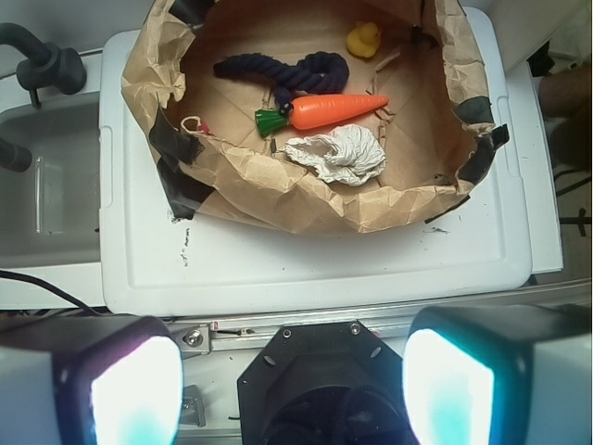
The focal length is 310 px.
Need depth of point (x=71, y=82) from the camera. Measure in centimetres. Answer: 29.1 centimetres.
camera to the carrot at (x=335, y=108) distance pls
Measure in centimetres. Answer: 28.0 centimetres.
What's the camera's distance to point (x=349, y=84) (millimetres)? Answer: 297 millimetres.
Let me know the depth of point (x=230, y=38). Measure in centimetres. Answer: 29.9 centimetres.
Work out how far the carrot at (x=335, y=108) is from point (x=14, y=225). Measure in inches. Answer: 13.7 inches.
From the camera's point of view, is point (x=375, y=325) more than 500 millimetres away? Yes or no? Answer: No.
